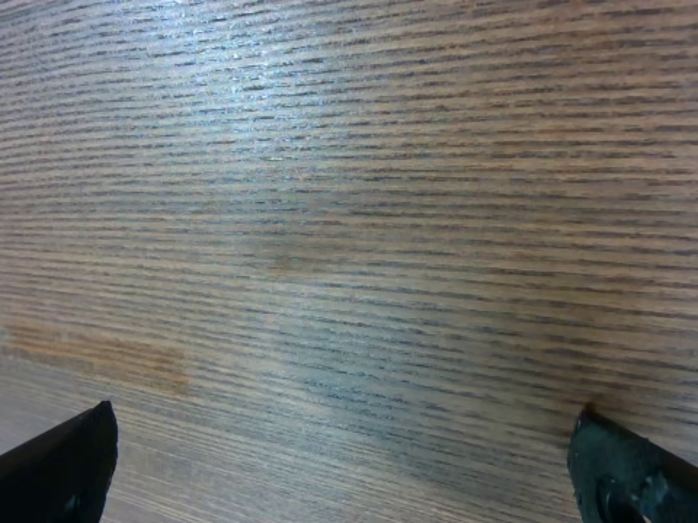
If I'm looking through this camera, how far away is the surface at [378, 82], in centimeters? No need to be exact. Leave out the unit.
9

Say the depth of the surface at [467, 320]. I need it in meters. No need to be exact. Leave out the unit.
0.10

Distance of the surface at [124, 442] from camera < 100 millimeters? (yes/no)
No

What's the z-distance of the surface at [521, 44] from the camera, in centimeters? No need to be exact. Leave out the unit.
8

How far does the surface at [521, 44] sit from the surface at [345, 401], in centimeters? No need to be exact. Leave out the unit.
9

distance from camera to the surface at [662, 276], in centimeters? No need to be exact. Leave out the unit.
8

